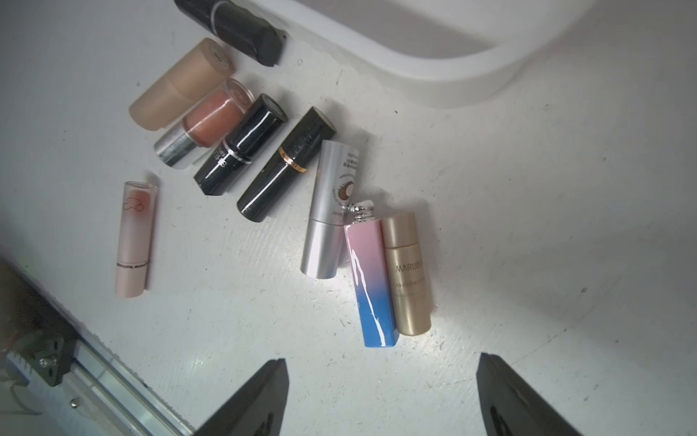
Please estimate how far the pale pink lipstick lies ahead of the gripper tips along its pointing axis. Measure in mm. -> About 108 mm, forward only.
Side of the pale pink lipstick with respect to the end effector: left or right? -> Looks like left.
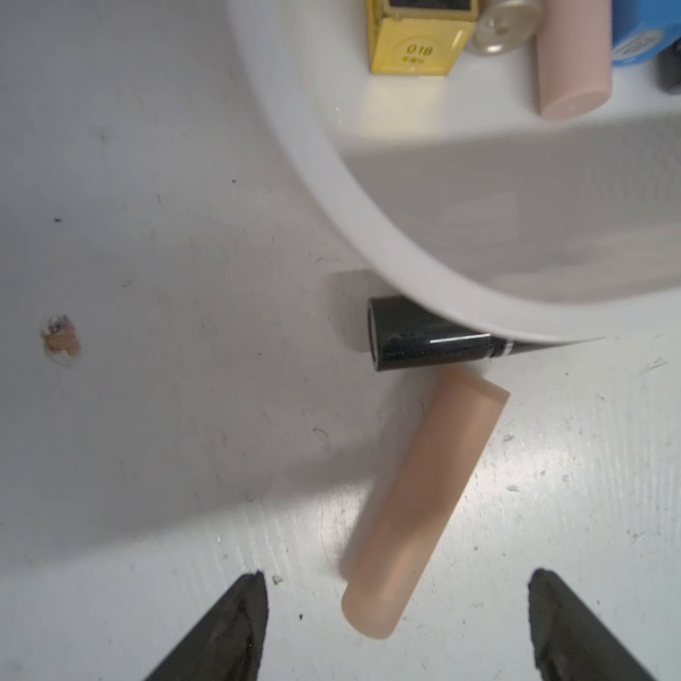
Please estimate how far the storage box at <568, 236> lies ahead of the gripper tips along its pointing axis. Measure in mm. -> About 73 mm, forward only.
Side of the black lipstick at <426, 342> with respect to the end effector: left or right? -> Looks like right.
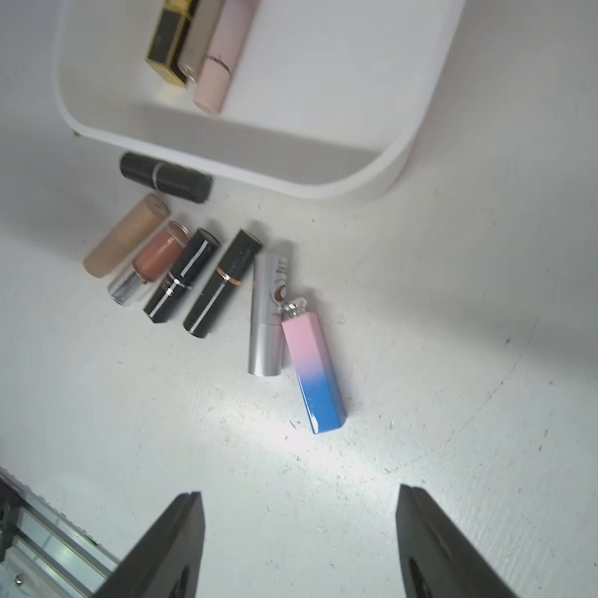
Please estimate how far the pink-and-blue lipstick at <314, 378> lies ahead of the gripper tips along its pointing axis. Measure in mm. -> About 107 mm, forward only.
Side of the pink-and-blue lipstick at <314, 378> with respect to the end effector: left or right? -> Looks like right.
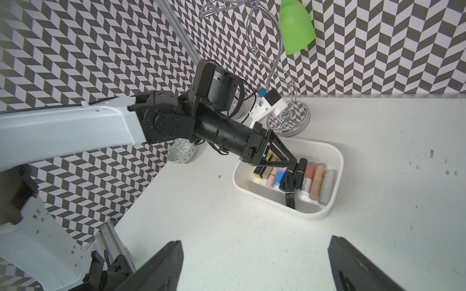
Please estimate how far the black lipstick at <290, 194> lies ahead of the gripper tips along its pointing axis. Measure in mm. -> About 233 mm, forward only.
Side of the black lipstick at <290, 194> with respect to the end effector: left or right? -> Looks like right.
